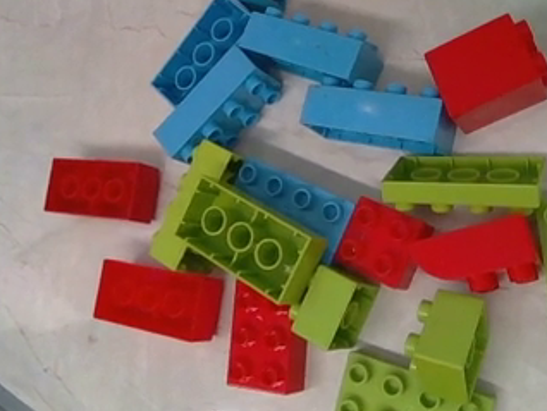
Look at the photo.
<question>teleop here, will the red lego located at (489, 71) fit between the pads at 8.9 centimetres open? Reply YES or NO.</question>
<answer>YES</answer>
